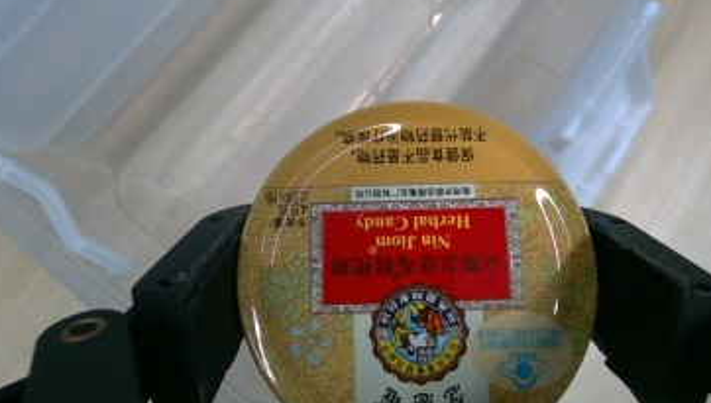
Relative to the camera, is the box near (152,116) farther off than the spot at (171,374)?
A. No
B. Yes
B
